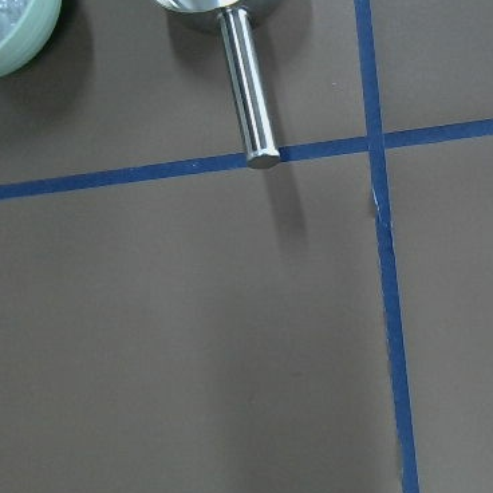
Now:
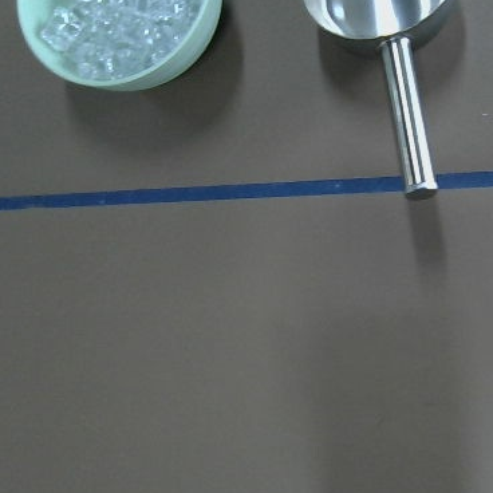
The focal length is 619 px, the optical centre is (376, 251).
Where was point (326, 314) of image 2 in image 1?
[191, 294]
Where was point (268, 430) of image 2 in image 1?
[140, 417]
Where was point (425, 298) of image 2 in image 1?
[288, 269]
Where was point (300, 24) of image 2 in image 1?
[148, 7]
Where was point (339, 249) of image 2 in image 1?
[200, 228]
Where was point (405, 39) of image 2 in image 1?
[241, 10]
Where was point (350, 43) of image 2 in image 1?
[190, 19]
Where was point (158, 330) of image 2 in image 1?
[22, 326]
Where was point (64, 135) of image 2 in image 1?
out of view
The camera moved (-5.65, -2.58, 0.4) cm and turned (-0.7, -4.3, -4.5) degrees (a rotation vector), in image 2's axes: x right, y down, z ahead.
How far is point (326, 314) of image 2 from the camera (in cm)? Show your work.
Same point in image 1: (191, 294)
Lens distortion: small
Without the rotation = (191, 294) rotated by (0.7, 4.3, 4.5) degrees = (238, 273)
Shift in x = 238 − 326 = -88 px
Pixels from centre = 238 − 376 = -138 px
Depth = (focal length × move right − pixels from centre × move ahead) ÷ shift = (619 × (-5.65) − (-138) × 0.4) ÷ (-88) = (-3497.35 − (-55.2)) ÷ (-88) = -3442.15 ÷ (-88) = 39.1 cm
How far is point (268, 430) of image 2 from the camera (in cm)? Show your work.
Same point in image 1: (140, 417)
Lens distortion: small
Without the rotation = (140, 417) rotated by (0.7, 4.3, 4.5) degrees = (181, 388)
Shift in x = 181 − 268 = -87 px
Pixels from centre = 181 − 376 = -195 px
Depth = (focal length × move right − pixels from centre × move ahead) ÷ shift = (619 × (-5.65) − (-195) × 0.4) ÷ (-87) = (-3497.35 − (-78)) ÷ (-87) = -3419.35 ÷ (-87) = 39.3 cm
